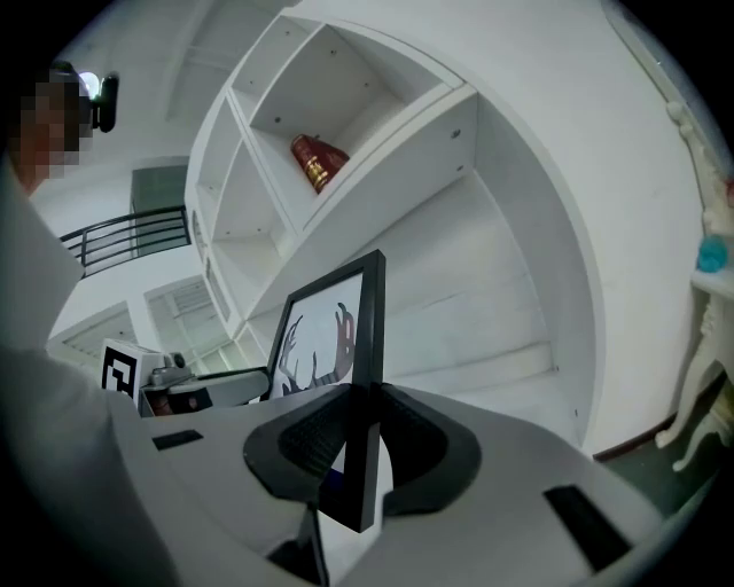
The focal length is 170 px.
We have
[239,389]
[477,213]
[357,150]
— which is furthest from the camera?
[357,150]

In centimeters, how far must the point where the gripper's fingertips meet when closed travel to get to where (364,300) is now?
5.4

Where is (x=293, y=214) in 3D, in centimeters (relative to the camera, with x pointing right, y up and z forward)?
(-11.3, 12.6, 24.4)

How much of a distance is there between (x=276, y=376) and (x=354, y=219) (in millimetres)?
251

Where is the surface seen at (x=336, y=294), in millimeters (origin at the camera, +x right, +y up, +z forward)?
(-24, 1, 144)

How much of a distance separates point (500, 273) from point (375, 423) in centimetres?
39.6

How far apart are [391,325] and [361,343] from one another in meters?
0.41

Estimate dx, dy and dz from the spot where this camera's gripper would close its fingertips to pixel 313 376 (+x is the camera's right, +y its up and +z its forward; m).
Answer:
(-0.035, -0.012, 0.023)

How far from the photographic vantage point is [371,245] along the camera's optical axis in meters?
0.47

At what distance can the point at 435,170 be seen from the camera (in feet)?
0.74

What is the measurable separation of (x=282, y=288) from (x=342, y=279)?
13.29 inches

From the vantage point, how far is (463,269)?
370 mm

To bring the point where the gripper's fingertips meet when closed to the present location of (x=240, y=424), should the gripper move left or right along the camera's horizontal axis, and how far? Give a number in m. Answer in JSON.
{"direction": "left", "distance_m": 0.042}

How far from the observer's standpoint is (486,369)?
0.39 metres

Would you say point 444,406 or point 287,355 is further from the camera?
point 287,355

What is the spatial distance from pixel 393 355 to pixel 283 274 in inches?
16.27

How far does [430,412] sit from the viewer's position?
0.222 feet

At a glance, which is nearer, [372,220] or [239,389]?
[239,389]

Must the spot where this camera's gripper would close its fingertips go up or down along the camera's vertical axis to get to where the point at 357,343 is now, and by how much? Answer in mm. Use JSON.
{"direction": "up", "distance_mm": 19}

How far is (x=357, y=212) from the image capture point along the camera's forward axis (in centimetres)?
25.4

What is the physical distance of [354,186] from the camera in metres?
0.18

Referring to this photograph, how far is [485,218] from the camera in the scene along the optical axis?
31.0 cm

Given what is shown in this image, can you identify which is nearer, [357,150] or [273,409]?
[273,409]

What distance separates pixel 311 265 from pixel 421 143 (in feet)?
1.04

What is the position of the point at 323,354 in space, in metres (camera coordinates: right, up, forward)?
(-0.033, -0.047, 0.131)

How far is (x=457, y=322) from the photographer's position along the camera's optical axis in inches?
16.24

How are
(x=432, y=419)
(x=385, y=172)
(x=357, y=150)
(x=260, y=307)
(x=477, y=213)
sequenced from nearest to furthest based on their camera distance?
(x=432, y=419)
(x=385, y=172)
(x=477, y=213)
(x=357, y=150)
(x=260, y=307)
